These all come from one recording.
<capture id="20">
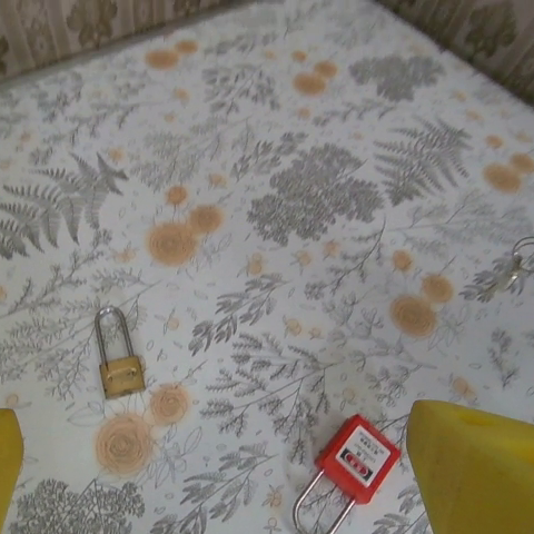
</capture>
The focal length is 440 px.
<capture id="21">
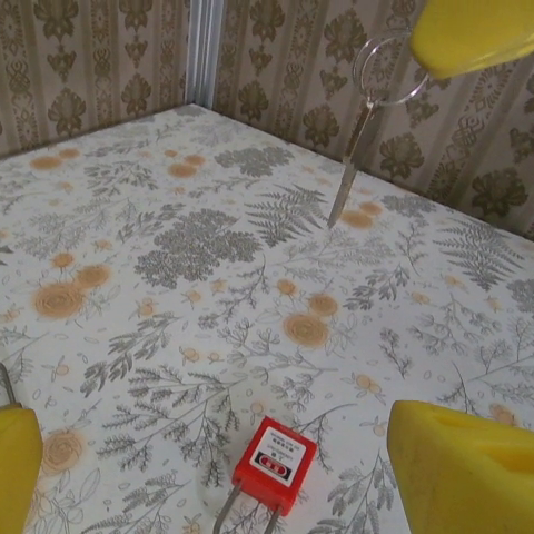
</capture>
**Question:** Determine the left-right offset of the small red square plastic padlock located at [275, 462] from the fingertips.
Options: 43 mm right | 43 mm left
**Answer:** 43 mm right

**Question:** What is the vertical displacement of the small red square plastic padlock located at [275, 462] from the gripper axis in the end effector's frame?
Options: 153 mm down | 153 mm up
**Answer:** 153 mm down

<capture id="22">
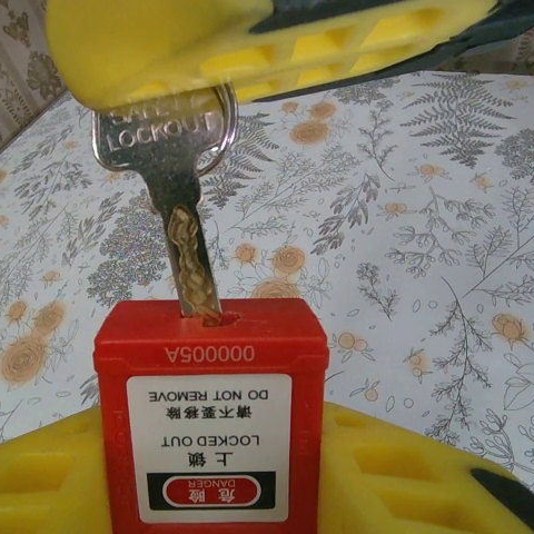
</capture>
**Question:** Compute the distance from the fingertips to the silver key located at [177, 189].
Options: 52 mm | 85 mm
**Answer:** 52 mm

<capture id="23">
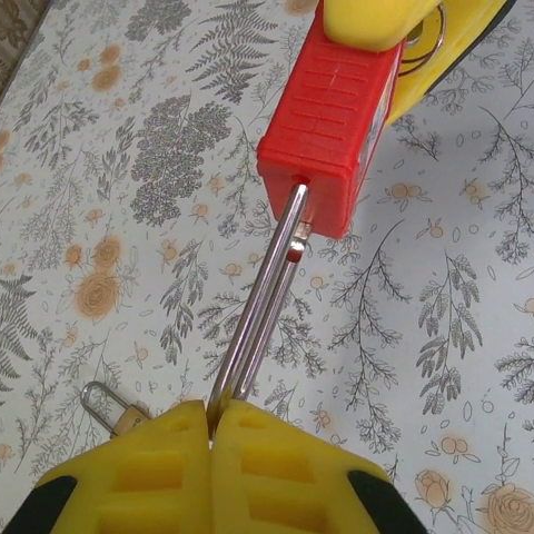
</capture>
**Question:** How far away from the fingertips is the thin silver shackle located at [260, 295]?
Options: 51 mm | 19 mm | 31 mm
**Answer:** 31 mm

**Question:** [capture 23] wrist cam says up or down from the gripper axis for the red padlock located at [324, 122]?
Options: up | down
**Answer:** up

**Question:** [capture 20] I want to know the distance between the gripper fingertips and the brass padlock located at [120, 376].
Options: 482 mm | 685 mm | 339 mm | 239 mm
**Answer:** 239 mm

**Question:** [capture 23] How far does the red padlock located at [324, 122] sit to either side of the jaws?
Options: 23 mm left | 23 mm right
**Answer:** 23 mm right

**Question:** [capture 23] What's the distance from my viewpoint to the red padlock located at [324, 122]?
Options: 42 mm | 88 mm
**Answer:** 88 mm

